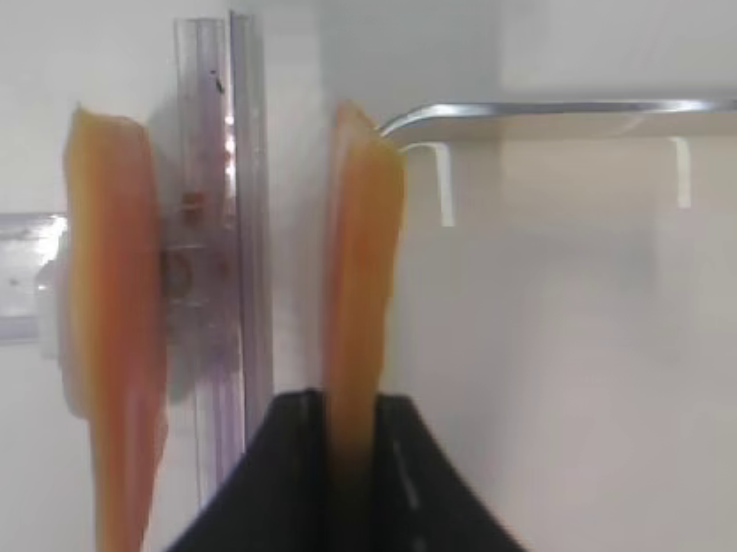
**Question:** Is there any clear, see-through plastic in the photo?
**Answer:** Yes, there is.

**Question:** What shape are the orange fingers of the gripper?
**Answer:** They are long and narrow, like slim strips.

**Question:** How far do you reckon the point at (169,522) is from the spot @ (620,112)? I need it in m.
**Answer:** ~0.17 m

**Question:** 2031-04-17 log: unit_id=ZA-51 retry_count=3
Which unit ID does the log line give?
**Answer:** The log line gives the unit ID as ZA-51.

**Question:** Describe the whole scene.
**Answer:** Two long orange gripper fingers reach over a pale surface, with a dark blurry part at the bottom of the view. Clear plastic strips lie on the left, one of them upright between the fingers. On the right is a pale, smooth area with a shiny metallic edge along its top.

